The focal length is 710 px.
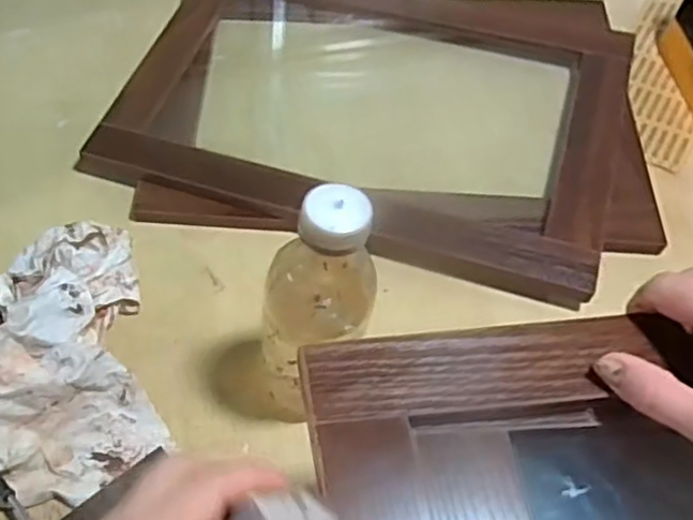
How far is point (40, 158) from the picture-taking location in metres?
0.693

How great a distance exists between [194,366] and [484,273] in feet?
0.858

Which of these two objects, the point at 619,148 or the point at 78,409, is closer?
the point at 78,409

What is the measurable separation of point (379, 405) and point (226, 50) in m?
0.563

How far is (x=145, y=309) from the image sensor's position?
1.937 ft

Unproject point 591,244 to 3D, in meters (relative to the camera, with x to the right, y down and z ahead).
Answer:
(0.200, -0.008, 0.650)

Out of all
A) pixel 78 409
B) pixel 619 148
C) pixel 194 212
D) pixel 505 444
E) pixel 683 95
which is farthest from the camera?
pixel 683 95

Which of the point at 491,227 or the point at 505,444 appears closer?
the point at 505,444

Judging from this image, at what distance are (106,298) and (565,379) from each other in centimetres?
36.1

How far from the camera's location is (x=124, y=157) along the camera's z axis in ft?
2.185

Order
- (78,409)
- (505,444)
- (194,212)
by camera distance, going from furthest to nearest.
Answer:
(194,212), (78,409), (505,444)

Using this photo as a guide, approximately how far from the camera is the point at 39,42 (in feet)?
2.567

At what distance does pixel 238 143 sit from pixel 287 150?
5.0 centimetres

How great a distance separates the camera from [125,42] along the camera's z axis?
82.1cm

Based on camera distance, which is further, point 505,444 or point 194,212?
point 194,212

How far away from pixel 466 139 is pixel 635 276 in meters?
0.210

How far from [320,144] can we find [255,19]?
210 mm

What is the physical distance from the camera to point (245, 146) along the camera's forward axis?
71.1 centimetres

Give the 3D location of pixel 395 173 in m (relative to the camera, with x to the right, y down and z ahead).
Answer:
(0.041, -0.080, 0.715)

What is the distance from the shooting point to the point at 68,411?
1.627 ft

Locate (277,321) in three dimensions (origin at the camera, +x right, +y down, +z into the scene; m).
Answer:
(-0.047, 0.041, 0.454)

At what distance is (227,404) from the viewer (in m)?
0.548

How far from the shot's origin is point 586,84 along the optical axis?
2.502 ft
